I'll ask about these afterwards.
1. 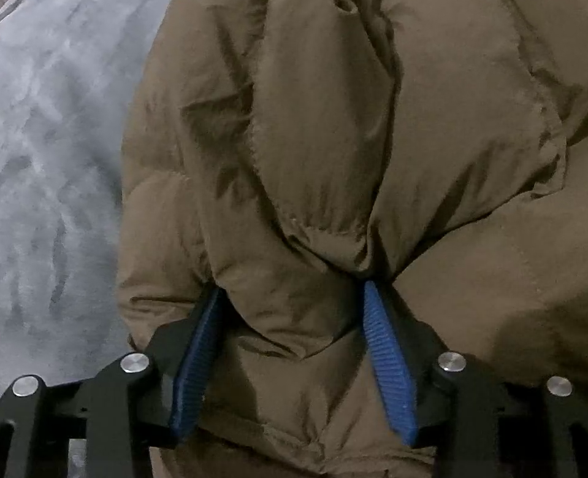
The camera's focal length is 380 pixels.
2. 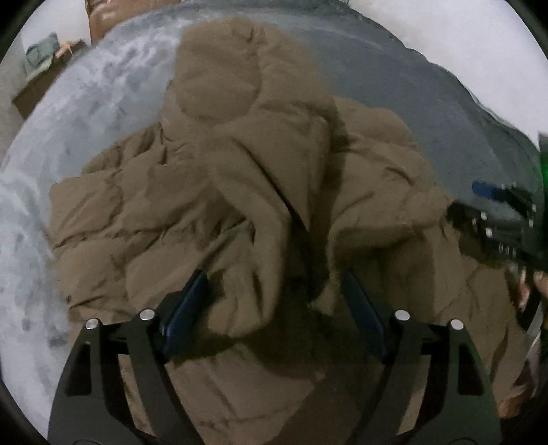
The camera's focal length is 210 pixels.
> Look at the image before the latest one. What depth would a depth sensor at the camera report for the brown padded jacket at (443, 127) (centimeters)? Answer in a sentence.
The picture puts the brown padded jacket at (443, 127) at a depth of 10.2 centimetres.
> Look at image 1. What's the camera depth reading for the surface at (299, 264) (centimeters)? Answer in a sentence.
The surface at (299, 264) lies at roughly 10.5 centimetres from the camera.
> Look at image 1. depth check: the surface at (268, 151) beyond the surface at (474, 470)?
yes
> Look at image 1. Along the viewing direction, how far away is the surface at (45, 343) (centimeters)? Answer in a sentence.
Looking through the camera, the surface at (45, 343) is about 16.4 centimetres away.
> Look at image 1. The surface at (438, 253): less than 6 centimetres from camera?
no
